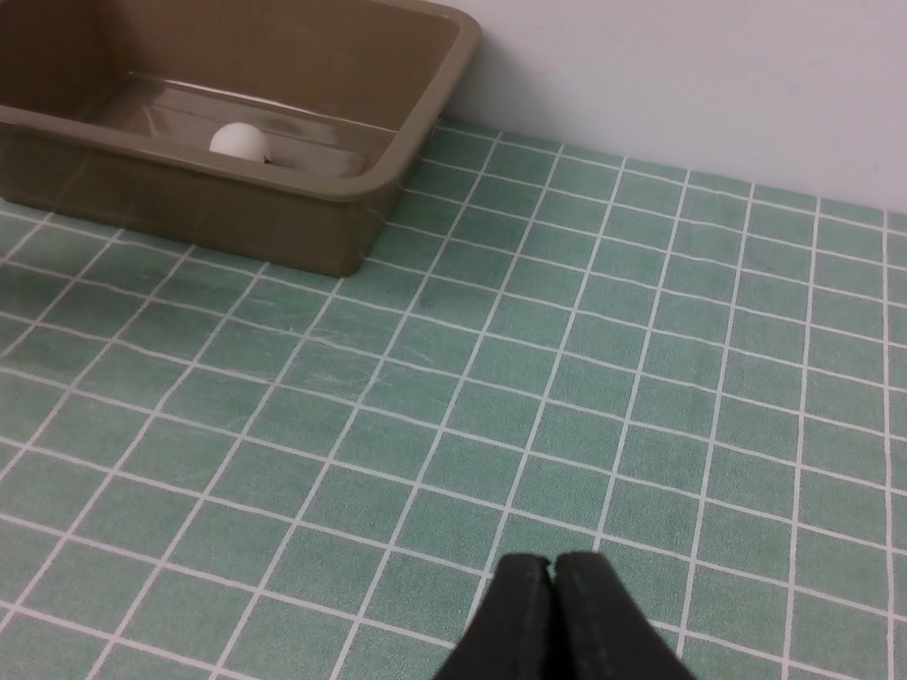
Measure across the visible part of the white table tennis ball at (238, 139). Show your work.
True size ≈ 3.8 cm
Endpoints: (214, 134), (269, 147)
Size in pixels = √((269 − 214)² + (147 − 134)²) = 57 px
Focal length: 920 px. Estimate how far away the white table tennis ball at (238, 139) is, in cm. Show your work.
Distance from the camera = focal length × true size / size in pixels = 920 × 3.8 / 57 = 61.3 cm
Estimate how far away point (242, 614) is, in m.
0.420
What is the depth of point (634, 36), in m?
0.645
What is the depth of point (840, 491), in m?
0.502
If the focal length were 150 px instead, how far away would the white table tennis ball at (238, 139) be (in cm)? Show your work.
Distance from the camera = focal length × true size / size in pixels = 150 × 3.8 / 57 = 10.0 cm
